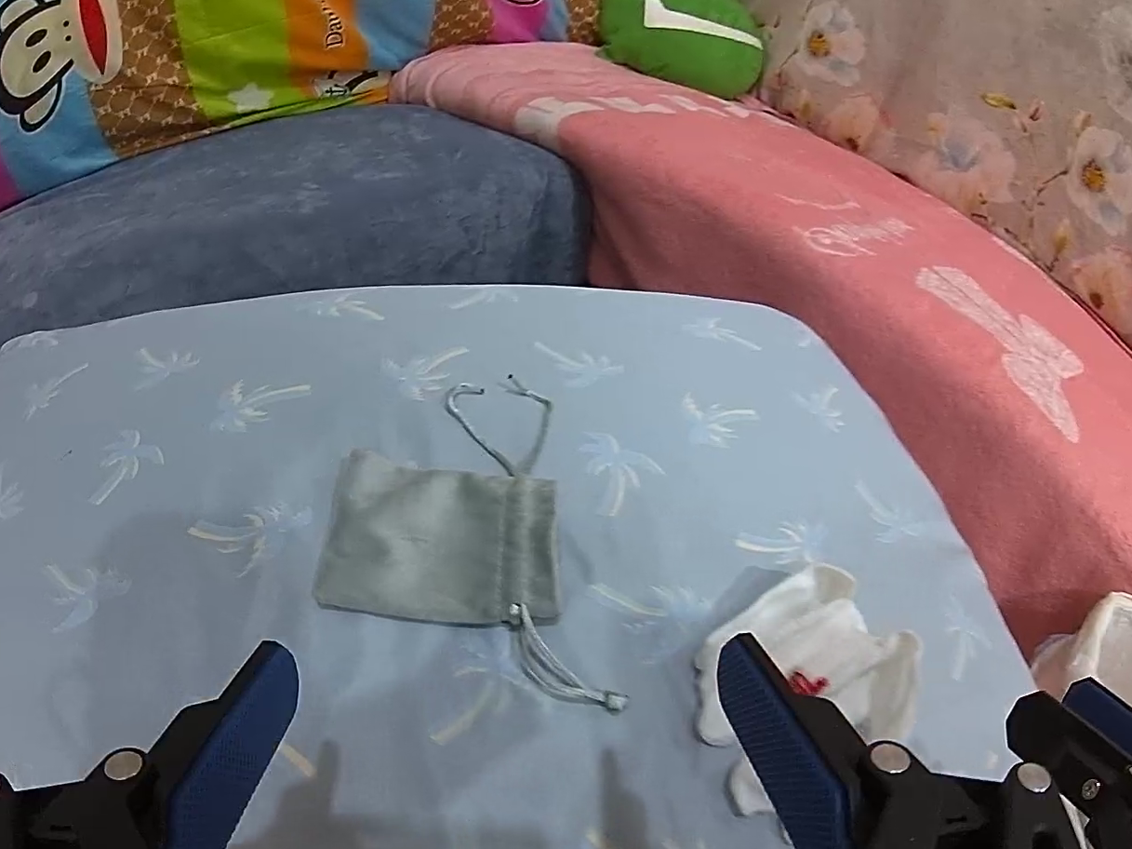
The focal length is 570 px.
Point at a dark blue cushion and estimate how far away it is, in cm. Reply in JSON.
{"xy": [273, 202], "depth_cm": 47.2}
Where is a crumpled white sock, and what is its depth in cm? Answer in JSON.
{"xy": [841, 640], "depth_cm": 19.9}
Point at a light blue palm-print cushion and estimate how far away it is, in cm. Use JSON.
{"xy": [125, 528], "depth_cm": 22.2}
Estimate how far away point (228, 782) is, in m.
0.077
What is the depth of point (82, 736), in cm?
15.8
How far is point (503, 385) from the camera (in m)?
0.302
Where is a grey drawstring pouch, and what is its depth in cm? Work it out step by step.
Pixel: (438, 544)
Opposite edges: (318, 602), (556, 543)
Span in the image = √((556 - 318)² + (602 - 543)²) = 245 px
True span ≈ 9.8 cm
Depth = focal length × true span / span in the image = 570 × 9.8 / 245 = 22.8 cm
